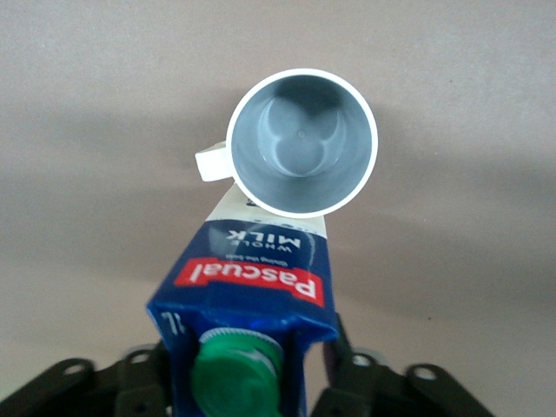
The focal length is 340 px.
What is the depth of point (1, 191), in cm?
30.8
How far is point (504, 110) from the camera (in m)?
0.26
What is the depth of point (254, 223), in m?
0.17
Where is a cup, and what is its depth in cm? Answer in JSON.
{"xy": [298, 151], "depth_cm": 28.0}
